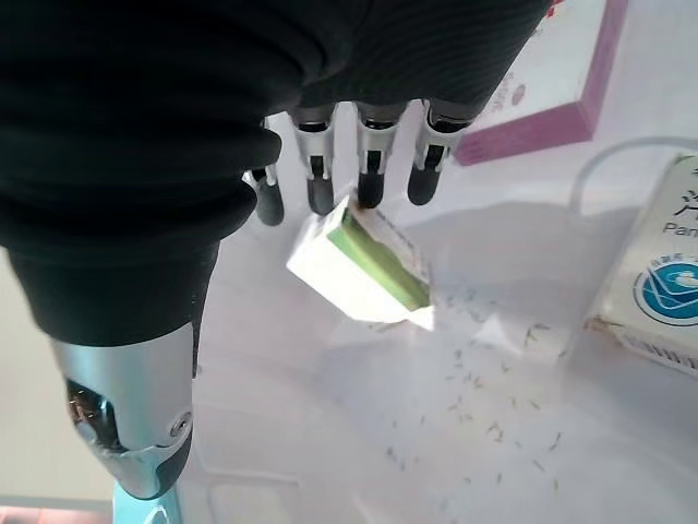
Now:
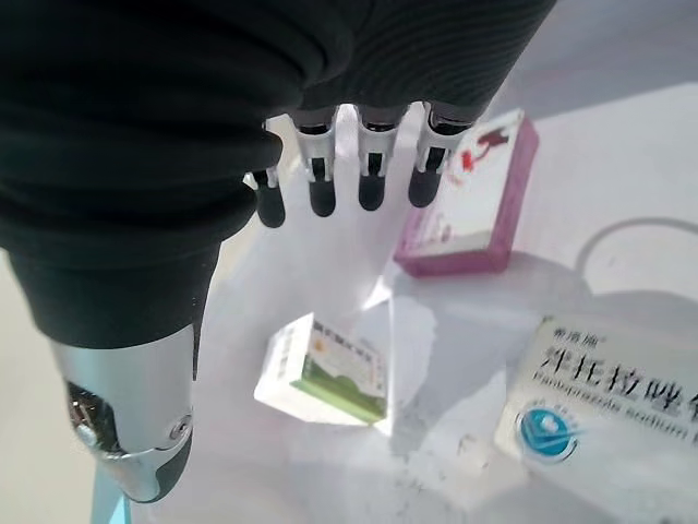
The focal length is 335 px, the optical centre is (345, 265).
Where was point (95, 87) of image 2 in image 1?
on the gripper
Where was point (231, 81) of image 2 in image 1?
on the gripper
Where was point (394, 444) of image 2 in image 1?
[442, 338]
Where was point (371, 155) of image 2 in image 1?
on the gripper
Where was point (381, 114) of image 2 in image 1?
on the gripper
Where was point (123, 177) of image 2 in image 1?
on the gripper
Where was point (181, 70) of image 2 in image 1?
on the gripper
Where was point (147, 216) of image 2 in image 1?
on the gripper
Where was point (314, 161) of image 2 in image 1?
on the gripper
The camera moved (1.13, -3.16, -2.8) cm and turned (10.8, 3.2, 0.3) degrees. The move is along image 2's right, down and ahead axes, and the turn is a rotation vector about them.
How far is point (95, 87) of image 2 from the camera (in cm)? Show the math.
In image 1: it moves with the camera, so can't triangulate
Depth ≈ 4.9 cm
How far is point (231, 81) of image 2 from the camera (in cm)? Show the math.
In image 1: it moves with the camera, so can't triangulate
Depth ≈ 5.7 cm
